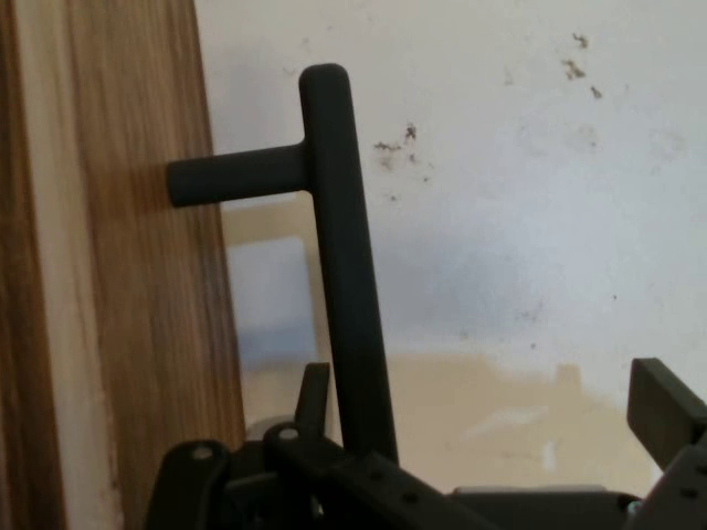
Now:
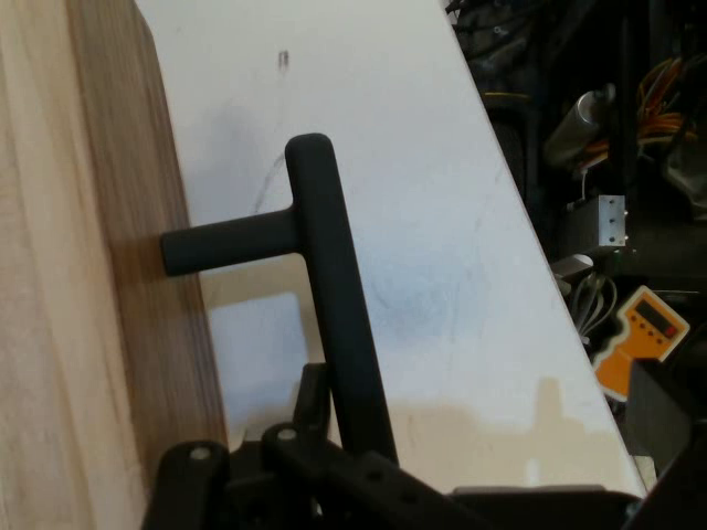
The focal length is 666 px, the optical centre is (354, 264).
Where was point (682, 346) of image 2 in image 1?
out of view
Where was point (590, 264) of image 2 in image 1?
out of view
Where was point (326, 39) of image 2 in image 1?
out of view
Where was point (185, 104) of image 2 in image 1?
out of view
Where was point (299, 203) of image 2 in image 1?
moved
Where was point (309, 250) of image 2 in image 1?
moved
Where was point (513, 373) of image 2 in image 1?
out of view
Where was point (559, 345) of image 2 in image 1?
out of view
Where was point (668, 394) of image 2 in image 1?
on the gripper
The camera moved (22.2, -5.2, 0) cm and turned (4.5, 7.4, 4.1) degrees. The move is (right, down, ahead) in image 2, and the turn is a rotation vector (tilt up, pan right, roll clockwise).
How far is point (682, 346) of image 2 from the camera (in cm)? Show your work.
In image 1: out of view, so can't triangulate
Depth by eye ≈ 64.5 cm
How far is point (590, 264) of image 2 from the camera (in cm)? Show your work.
In image 1: out of view, so can't triangulate
Depth by eye ≈ 57.5 cm
